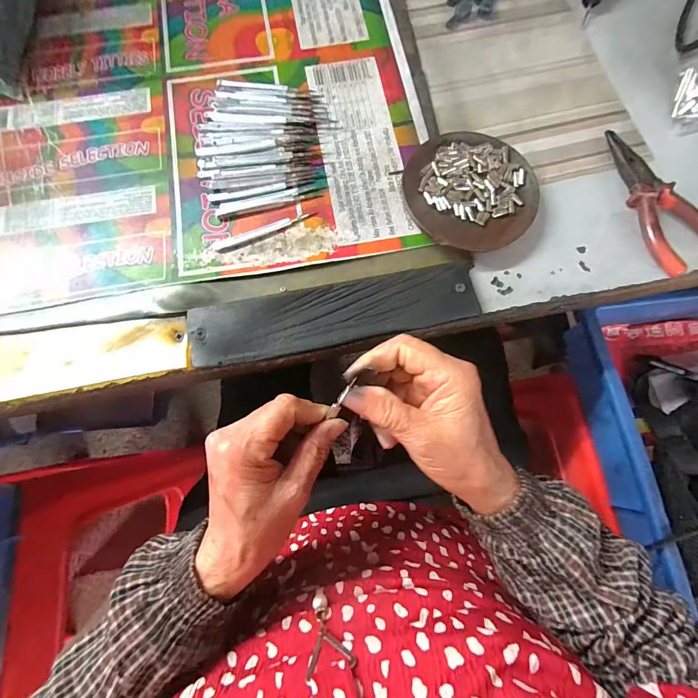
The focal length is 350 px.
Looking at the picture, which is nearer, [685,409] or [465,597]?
[465,597]

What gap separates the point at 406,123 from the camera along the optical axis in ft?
1.105

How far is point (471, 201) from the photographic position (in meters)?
0.308

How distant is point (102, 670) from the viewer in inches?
8.56

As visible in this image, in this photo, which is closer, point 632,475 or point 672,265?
point 672,265

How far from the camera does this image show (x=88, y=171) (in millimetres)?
320

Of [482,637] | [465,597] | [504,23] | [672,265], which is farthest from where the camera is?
[504,23]

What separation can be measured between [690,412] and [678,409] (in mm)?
12

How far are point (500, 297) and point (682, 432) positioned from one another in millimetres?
298

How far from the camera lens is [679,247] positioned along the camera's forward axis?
0.313m

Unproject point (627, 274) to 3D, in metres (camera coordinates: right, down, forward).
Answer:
(0.238, -0.063, 0.302)

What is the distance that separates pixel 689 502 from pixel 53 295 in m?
0.641

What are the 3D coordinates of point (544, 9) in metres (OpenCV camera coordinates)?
(0.207, -0.360, 0.376)

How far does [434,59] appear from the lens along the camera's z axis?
359mm

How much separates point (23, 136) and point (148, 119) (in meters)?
0.114

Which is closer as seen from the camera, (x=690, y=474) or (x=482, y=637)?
(x=482, y=637)

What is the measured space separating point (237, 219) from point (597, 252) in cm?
31.5

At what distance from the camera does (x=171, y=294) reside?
0.944 feet

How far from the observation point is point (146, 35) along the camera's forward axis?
0.357 meters

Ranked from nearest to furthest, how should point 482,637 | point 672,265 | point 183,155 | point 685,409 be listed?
point 482,637 → point 672,265 → point 183,155 → point 685,409

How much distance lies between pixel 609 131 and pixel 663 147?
0.069 metres

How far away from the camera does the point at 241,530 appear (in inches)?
7.88

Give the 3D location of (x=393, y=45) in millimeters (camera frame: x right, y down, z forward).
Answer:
(45, -306, 357)
